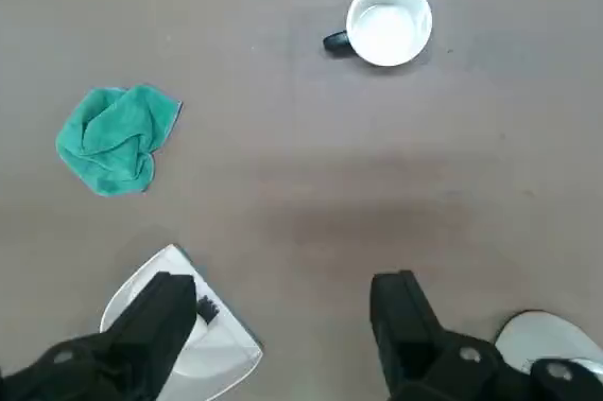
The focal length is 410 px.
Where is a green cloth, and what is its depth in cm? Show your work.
Location: (107, 140)
Opposite edges: (90, 187), (140, 86)
Span in pixels = √((140 - 90)² + (187 - 86)²) = 113 px
True span ≈ 16.0 cm
Distance = focal length · true span / span in pixels = 410 · 16.0 / 113 = 58.1 cm
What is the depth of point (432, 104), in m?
0.56
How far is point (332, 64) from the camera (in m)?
0.56
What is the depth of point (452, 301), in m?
0.60
